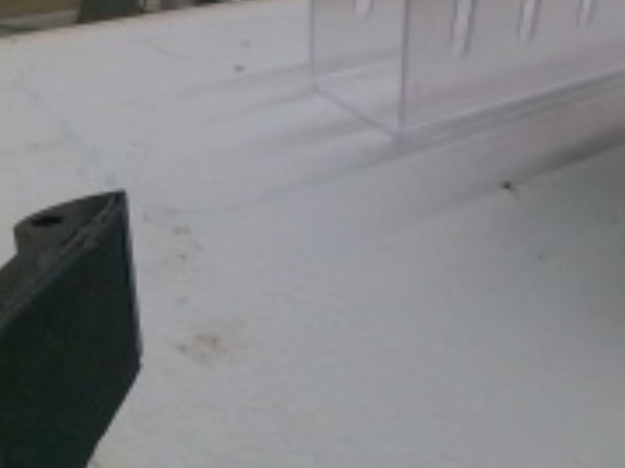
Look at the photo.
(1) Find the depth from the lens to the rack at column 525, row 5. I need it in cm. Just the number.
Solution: 31.0
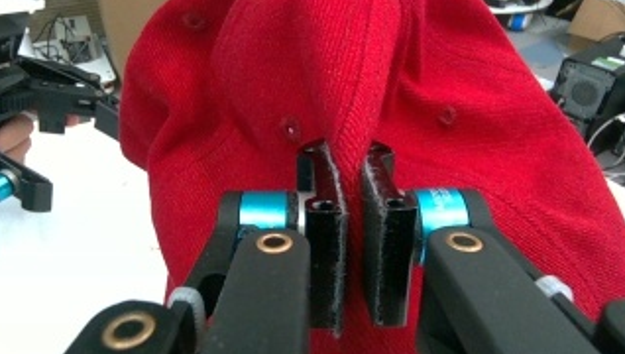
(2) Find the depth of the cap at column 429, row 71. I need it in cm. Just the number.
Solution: 15.1
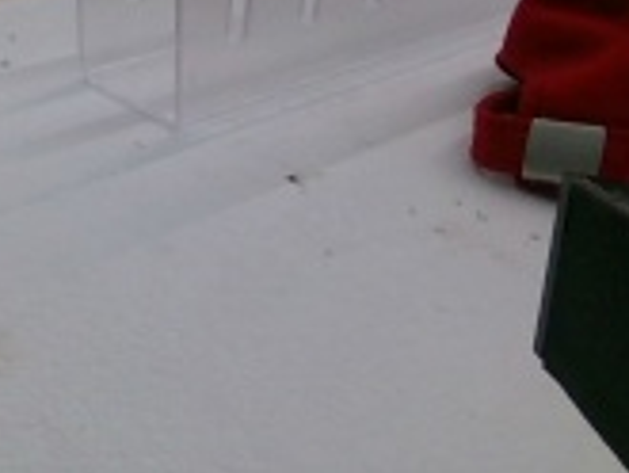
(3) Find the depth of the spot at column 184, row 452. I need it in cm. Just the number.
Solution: 18.3
